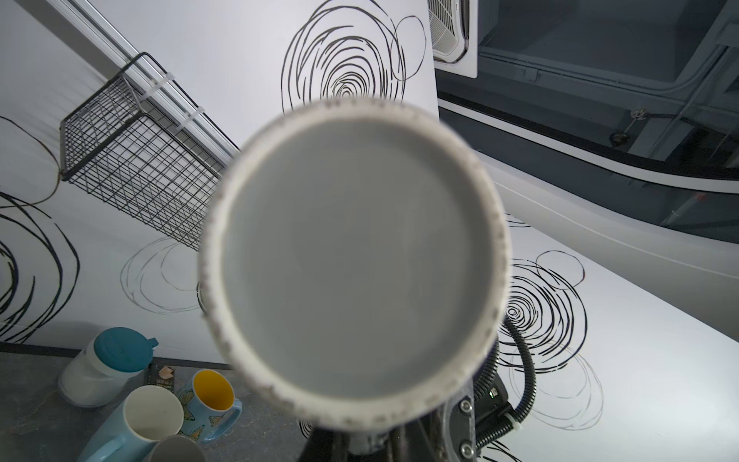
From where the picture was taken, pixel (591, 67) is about 68.6 inches away.
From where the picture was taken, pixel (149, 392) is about 14.8 inches away.
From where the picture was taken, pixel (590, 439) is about 23.6 inches away.
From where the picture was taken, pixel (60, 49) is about 12.1 inches away.
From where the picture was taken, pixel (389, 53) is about 22.6 inches away.
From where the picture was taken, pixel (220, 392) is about 18.9 inches away.
